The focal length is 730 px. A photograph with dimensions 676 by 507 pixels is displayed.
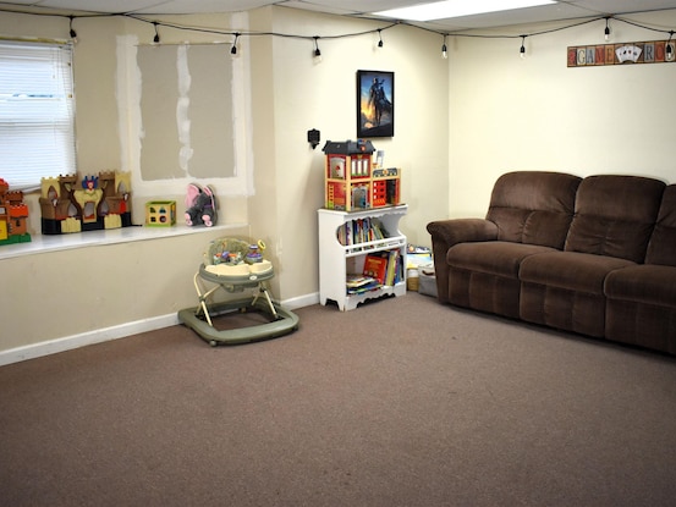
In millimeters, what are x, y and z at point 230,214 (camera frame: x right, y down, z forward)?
(-850, -309, 5785)

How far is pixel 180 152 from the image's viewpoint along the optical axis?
18.6ft

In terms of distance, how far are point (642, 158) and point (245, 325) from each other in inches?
130

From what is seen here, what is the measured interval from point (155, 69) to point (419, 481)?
12.5 ft

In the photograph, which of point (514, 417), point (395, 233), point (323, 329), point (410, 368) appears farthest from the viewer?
point (395, 233)

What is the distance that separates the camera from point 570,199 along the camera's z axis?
18.8 feet

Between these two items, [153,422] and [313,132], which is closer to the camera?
[153,422]

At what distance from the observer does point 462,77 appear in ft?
22.0

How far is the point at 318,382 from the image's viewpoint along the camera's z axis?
4202 millimetres

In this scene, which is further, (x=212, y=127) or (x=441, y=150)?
(x=441, y=150)

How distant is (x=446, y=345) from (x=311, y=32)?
2.58 meters

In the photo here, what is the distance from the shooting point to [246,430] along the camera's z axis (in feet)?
11.9

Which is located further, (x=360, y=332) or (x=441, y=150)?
(x=441, y=150)

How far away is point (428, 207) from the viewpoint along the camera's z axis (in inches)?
269

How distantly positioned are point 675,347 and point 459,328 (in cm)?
142

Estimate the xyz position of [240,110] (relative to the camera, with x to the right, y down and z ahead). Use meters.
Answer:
(-0.76, -1.11, 5.66)

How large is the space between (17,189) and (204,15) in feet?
6.15

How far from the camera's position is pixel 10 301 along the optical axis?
4.56 m

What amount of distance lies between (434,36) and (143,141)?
278 centimetres

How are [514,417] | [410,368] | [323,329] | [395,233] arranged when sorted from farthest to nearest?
[395,233] > [323,329] > [410,368] > [514,417]

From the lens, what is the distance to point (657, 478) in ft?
10.1

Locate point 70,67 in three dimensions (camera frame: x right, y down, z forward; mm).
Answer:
(-1926, -1337, 5289)

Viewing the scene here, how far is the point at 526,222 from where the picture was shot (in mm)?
5873
